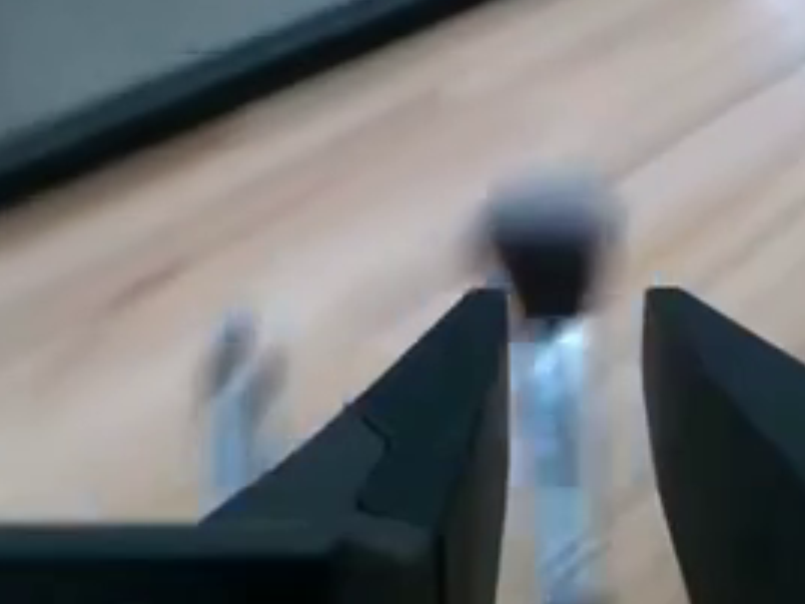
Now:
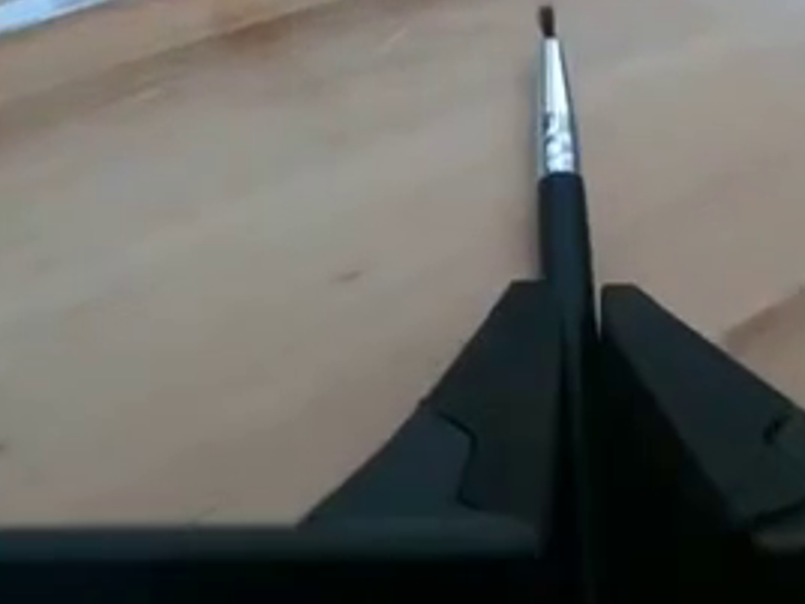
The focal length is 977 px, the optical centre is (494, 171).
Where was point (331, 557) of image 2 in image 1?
on the gripper
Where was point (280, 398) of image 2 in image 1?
out of view
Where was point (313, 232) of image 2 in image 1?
out of view
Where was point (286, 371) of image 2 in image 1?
out of view
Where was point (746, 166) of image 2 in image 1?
out of view
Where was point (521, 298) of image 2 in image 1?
on the gripper
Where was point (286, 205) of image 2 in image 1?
out of view
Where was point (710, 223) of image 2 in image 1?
out of view
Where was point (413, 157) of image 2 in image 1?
out of view
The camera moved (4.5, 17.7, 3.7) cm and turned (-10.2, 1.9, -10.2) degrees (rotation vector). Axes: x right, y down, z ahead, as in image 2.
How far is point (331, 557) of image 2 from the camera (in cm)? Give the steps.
Same point in image 1: it moves with the camera, so can't triangulate
Estimated depth ≈ 3.4 cm
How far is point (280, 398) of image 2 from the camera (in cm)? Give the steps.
Same point in image 1: out of view, so can't triangulate
Estimated depth ≈ 12.6 cm
